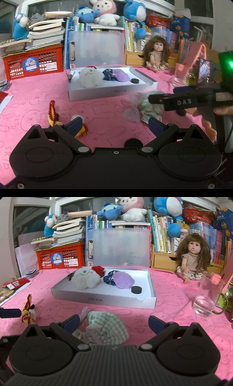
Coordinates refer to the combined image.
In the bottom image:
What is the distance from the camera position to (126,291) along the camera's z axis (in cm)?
33.3

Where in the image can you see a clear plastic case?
[118,247]

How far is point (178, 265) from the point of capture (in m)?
0.49

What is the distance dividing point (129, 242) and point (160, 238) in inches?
7.63

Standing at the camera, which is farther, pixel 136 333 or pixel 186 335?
pixel 136 333

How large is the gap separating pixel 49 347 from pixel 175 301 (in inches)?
12.60

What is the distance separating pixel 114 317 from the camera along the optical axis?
0.528 feet

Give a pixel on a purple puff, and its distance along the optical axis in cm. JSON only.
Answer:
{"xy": [124, 281], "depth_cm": 34.3}

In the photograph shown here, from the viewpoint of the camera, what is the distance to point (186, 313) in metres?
0.23

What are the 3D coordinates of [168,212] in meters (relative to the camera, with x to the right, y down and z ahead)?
(0.299, -0.436, 0.444)

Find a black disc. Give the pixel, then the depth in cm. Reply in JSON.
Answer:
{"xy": [136, 289], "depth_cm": 32.3}

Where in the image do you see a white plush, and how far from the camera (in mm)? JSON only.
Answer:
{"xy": [85, 280], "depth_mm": 343}

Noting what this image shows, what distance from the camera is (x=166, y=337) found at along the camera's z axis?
6.5 cm

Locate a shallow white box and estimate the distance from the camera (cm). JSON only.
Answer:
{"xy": [101, 298], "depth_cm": 26.4}

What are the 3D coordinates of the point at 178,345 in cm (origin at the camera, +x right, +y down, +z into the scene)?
(3.9, 3.4, 5.1)

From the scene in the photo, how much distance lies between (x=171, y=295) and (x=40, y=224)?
964 mm

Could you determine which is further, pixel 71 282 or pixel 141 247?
pixel 141 247

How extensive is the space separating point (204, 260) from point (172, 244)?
0.20 meters

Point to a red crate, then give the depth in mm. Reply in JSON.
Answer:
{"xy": [61, 257], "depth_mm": 587}

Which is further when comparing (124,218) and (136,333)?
(124,218)

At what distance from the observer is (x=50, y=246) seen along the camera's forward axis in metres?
0.57

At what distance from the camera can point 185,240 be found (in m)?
0.41

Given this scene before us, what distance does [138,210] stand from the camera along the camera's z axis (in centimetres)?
49.2
